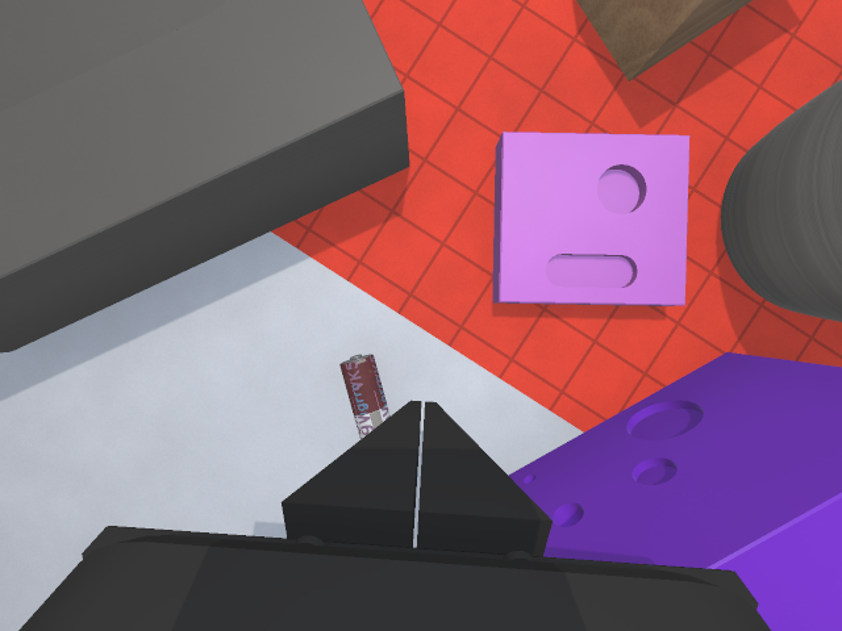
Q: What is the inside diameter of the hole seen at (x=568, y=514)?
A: 1 centimetre.
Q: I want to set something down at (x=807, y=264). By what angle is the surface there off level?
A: 84°.
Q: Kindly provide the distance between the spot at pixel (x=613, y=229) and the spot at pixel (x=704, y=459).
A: 8 centimetres.
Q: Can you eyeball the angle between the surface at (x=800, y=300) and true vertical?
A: 10°.
